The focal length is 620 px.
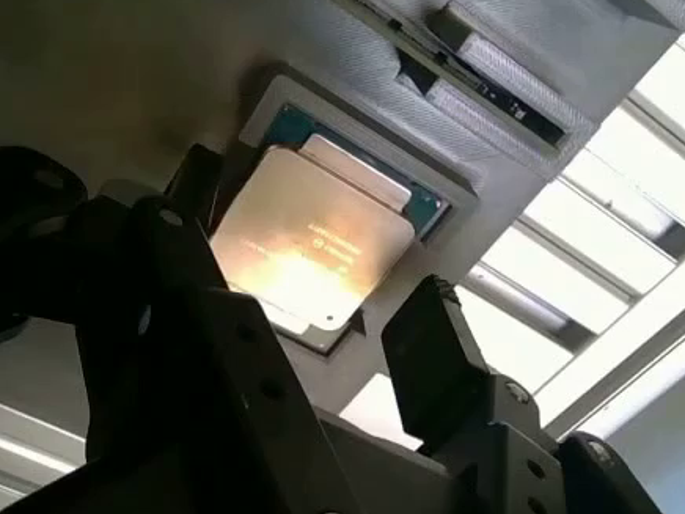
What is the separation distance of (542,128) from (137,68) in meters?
0.090

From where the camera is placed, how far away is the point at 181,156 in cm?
15.0

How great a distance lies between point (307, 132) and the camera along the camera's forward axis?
0.139 meters

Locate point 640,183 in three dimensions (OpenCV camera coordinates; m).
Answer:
(0.080, -0.020, 0.174)

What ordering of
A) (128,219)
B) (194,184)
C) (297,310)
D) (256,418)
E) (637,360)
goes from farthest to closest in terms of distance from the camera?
(637,360) > (297,310) > (194,184) > (128,219) > (256,418)

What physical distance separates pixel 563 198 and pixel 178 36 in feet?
0.356

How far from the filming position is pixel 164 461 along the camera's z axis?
0.234ft

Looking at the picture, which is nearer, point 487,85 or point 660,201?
point 487,85

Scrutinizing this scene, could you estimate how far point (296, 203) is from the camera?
143 millimetres

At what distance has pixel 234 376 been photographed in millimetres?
77

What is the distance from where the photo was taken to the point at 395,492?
0.274 ft

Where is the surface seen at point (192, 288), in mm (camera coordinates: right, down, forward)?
(-23, 5, 93)

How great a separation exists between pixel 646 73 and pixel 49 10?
5.39 inches

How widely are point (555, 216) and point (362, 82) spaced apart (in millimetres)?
69

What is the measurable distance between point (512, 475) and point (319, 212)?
0.075 meters

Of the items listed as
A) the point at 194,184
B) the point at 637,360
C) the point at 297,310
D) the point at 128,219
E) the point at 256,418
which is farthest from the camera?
the point at 637,360

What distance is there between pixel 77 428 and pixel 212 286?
0.408ft

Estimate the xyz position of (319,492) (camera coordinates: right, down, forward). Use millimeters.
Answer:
(-3, 26, 67)

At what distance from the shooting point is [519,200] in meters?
0.165

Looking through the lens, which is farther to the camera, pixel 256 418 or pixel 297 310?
pixel 297 310

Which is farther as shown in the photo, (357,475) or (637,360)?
(637,360)

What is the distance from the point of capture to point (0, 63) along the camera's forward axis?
13.5cm

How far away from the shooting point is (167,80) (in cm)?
14.1
